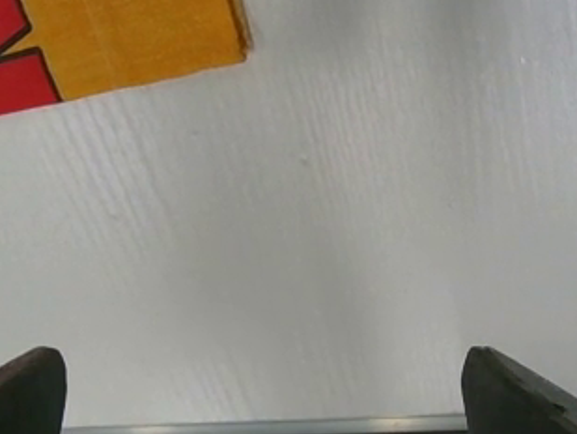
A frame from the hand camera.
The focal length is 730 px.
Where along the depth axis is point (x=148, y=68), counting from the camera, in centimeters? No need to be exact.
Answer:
~24 cm
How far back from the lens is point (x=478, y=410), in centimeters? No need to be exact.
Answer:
~14 cm
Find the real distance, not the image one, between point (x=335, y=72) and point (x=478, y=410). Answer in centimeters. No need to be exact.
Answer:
~12 cm
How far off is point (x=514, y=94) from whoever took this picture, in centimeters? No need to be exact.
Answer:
~22 cm
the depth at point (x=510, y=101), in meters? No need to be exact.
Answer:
~0.22 m
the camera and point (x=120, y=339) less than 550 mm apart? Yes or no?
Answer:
yes
